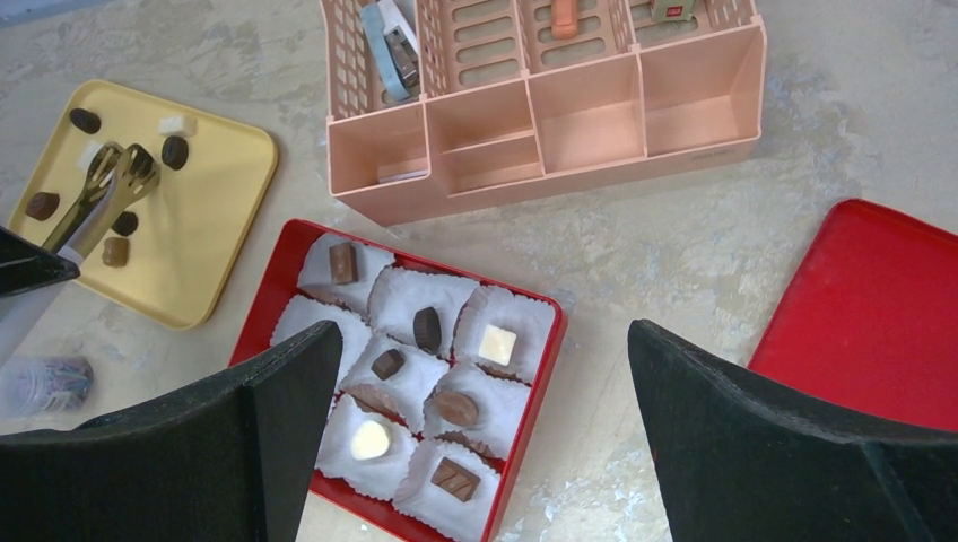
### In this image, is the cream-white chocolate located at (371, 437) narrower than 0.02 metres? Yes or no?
No

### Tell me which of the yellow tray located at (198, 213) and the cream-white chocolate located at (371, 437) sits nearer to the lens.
The cream-white chocolate

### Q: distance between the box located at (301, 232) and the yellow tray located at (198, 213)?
0.166 metres

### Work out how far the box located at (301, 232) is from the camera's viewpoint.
0.431 metres

